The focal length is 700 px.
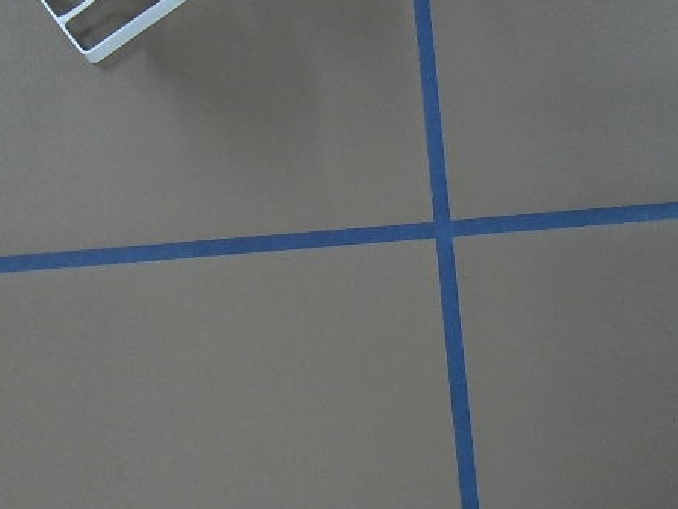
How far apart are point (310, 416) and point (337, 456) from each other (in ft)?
0.091

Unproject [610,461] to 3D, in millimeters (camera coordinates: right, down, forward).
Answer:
(154, 117, 393)

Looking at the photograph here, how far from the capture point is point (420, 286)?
0.409 metres

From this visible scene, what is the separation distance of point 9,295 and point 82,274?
4.4cm

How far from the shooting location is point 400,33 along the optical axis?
42.9cm

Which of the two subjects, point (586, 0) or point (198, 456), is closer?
point (198, 456)

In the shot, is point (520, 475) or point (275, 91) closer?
point (520, 475)

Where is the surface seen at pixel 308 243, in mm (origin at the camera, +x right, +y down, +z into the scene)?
(-18, -6, 414)

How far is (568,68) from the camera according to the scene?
425 millimetres

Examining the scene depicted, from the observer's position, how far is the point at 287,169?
16.53 inches

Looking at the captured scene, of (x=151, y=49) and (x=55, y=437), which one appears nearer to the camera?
(x=55, y=437)

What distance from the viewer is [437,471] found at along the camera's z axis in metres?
0.395

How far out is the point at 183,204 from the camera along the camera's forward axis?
1.373ft

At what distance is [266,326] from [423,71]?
0.588ft

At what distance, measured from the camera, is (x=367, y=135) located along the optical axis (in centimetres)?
42.2

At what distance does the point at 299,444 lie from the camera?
1.307ft

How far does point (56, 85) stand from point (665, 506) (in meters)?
0.432

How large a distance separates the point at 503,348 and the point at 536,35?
0.190 meters

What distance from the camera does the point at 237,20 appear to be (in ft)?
1.419

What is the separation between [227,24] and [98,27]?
7.8 cm

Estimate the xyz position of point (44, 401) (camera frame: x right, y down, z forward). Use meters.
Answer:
(-0.170, 0.085, 0.405)
